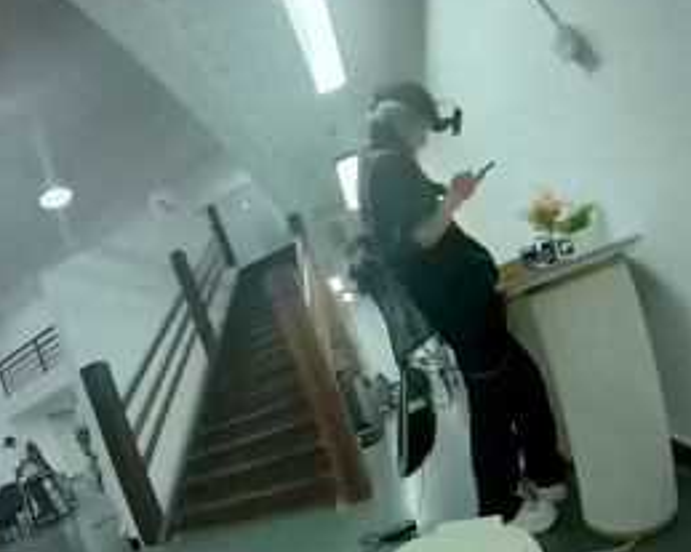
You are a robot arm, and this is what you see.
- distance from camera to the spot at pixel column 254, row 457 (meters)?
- 2.560 m
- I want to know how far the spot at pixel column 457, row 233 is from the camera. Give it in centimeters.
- 135.2 cm
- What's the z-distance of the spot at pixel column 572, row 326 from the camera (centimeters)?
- 113.7 cm
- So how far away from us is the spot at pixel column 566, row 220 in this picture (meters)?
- 1.607 m
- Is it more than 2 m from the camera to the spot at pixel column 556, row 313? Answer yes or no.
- No
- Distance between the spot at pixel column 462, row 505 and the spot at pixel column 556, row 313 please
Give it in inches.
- 37.7 in
